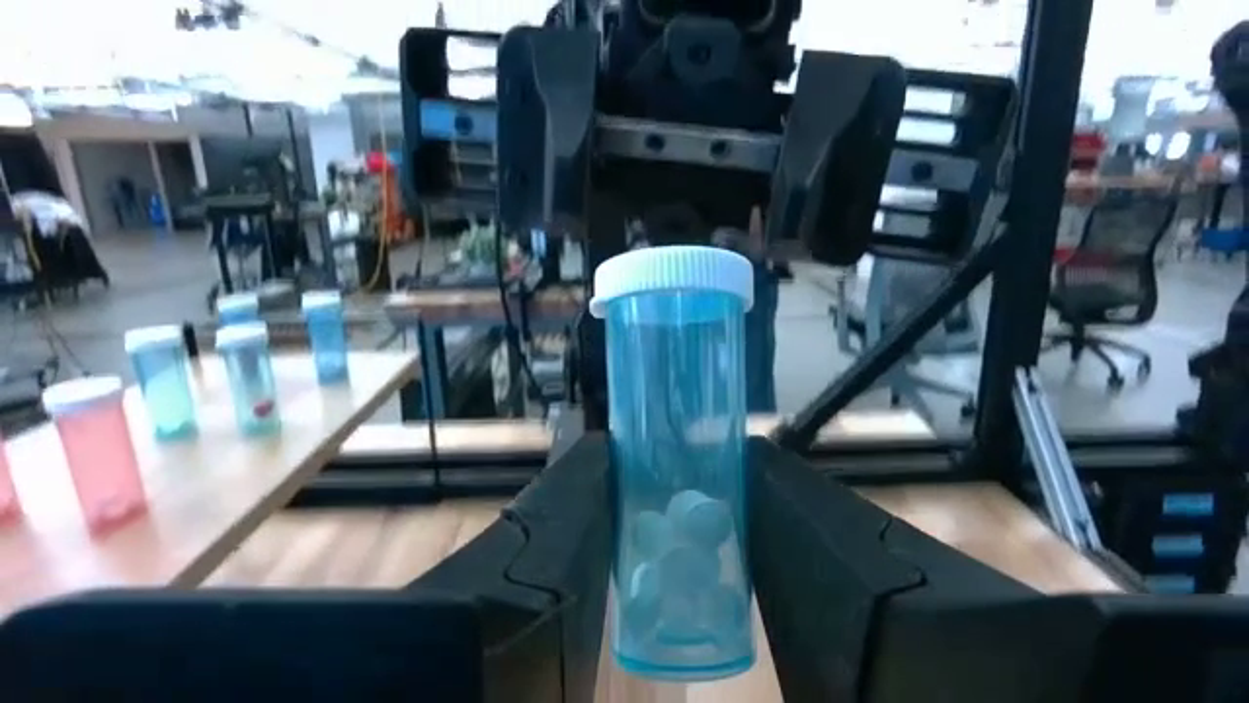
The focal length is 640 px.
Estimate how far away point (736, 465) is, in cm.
9.9
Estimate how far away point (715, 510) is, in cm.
9.4
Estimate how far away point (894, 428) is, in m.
0.685
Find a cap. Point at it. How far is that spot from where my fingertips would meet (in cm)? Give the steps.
Where the fingertips would meet: pixel (687, 467), depth ~ 11.0 cm
Cap: pixel (652, 270), depth ~ 9.9 cm
Ahead = object depth - fingertip depth = 9.9 - 11.0 = -1.1 cm
Right of the fingertips ~ -0.6 cm
Down from the fingertips ~ -3.3 cm
Total distance = sqrt(ahead**2 + right**2 + down**2) = sqrt((-1.1)**2 + (-0.6)**2 + (-3.3)**2) = 3.5 cm
